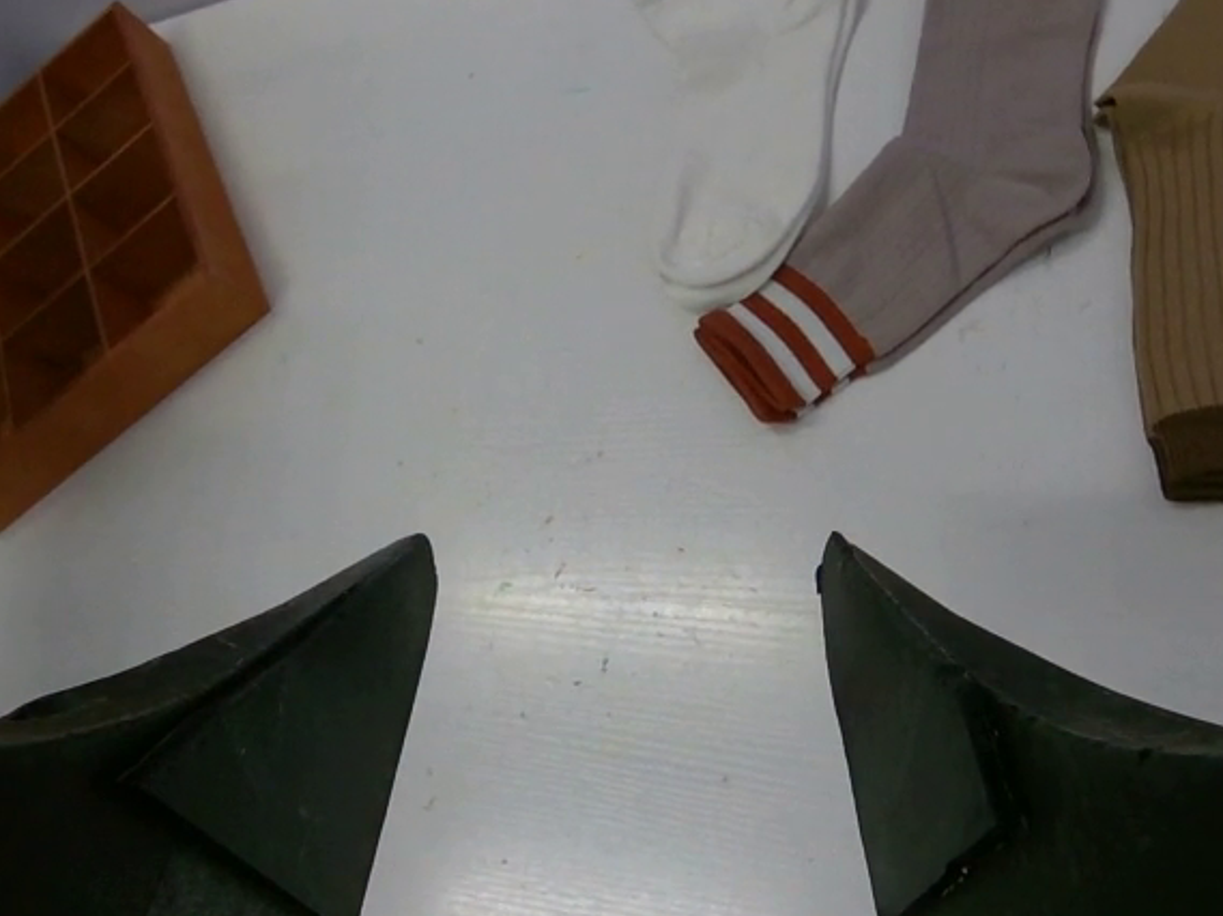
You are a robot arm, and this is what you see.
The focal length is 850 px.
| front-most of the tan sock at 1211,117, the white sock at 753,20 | The tan sock |
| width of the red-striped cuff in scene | 6.0 centimeters |
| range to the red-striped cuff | 39.2 centimeters |
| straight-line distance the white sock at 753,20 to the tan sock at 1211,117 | 24.0 centimeters |
